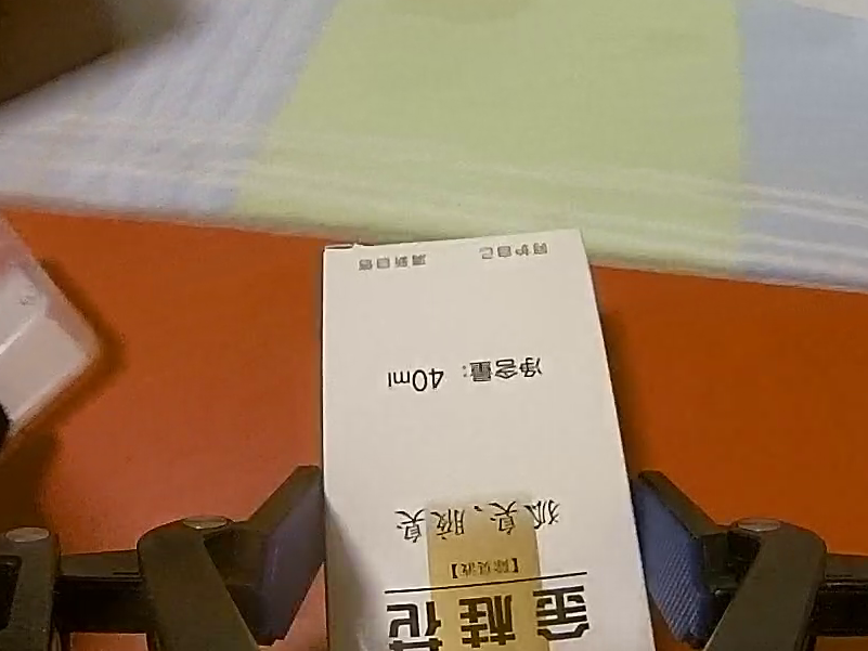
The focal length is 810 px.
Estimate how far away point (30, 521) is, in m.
0.185
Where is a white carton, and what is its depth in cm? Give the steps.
Pixel: (484, 577)
Endpoints: (326, 499), (627, 479)
Size in the image = √((627 − 326)² + (499 − 479)²) = 302 px
Actual size ≈ 5.0 cm
Depth = focal length × actual size / size in the image = 810 × 5.0 / 302 = 13.4 cm
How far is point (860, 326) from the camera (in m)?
0.210
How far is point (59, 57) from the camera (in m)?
0.264
